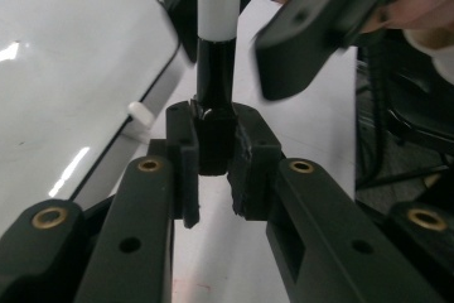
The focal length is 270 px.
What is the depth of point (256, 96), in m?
0.286
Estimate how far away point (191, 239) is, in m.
0.192
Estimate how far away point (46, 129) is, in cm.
16.0
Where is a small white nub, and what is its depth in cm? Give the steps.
Position in the image: (139, 110)
Endpoints: (131, 103), (152, 124)
Size in pixels = sqrt((152 - 131)^2 + (124 - 103)^2) = 30 px
Actual size ≈ 2.3 cm
Distance from the camera = focal length * actual size / size in pixels = 270 * 2.3 / 30 = 20.7 cm
